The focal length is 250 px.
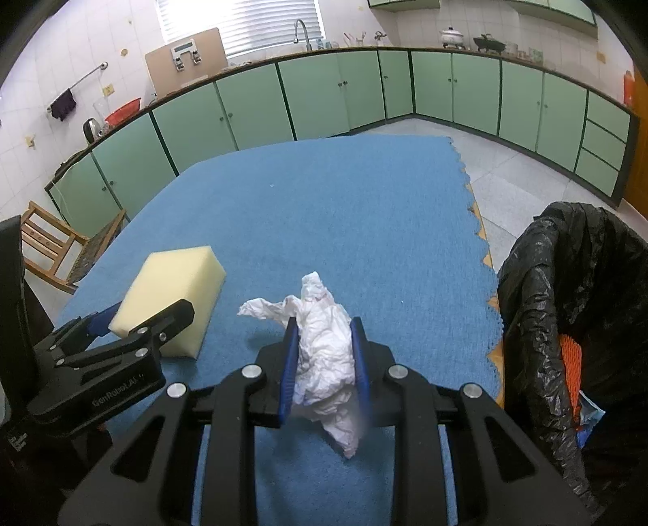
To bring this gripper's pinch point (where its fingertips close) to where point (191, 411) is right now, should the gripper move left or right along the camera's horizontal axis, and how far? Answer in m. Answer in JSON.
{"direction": "left", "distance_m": 0.042}

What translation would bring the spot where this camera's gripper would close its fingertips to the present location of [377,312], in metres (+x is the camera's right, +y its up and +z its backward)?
(0.033, 0.005, -0.030)

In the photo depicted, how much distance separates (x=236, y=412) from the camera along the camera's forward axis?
0.06 metres

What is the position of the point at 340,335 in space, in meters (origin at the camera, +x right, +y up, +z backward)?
(0.007, -0.032, -0.108)

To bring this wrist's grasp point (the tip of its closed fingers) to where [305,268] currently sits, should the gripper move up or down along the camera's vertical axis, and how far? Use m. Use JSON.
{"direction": "up", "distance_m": 0.033}

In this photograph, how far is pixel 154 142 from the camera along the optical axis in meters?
1.10

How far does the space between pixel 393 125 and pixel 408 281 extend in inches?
89.49

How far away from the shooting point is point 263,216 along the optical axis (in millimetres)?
265

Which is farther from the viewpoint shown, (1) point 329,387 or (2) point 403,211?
(2) point 403,211

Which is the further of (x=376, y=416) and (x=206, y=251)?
(x=206, y=251)

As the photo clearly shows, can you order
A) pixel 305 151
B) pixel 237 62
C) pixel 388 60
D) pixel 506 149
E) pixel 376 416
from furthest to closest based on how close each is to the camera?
pixel 388 60, pixel 506 149, pixel 237 62, pixel 305 151, pixel 376 416

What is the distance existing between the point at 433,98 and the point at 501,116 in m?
0.70

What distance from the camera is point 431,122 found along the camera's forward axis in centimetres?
192.2

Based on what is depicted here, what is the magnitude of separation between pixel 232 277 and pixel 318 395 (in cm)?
14.8

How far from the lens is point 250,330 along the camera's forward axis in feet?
0.55

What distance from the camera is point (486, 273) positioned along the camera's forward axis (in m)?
0.16

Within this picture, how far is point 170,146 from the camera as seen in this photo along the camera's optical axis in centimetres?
118.7

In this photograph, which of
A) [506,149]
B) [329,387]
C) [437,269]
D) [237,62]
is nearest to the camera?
[329,387]

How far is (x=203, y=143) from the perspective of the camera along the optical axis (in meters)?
1.31

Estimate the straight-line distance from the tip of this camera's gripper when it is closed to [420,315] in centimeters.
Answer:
6.4

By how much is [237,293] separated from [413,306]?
0.445ft

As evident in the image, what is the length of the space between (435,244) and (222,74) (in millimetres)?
1642

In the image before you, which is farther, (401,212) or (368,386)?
(401,212)

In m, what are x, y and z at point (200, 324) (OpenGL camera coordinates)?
(-0.093, -0.045, -0.164)

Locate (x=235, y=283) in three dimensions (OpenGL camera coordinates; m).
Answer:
(-0.077, -0.016, -0.202)

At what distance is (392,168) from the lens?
0.29 m

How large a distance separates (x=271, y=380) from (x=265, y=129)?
5.772 feet
